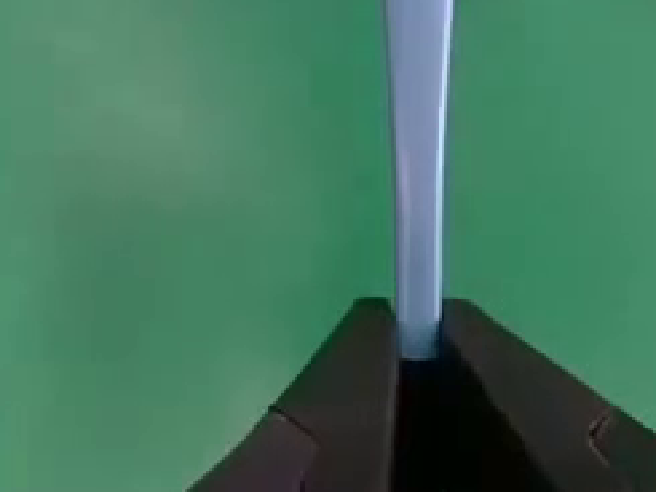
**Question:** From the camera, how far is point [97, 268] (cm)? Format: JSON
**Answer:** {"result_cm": 17.4}

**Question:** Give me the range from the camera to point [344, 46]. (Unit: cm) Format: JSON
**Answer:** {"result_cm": 17.1}

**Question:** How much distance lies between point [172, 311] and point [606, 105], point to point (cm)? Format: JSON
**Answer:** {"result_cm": 9.6}

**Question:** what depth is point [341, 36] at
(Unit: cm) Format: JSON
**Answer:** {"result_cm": 17.1}

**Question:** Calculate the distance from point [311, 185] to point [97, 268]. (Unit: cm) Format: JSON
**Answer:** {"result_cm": 4.6}

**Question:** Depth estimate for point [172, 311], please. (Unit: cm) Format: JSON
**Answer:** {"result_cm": 17.5}

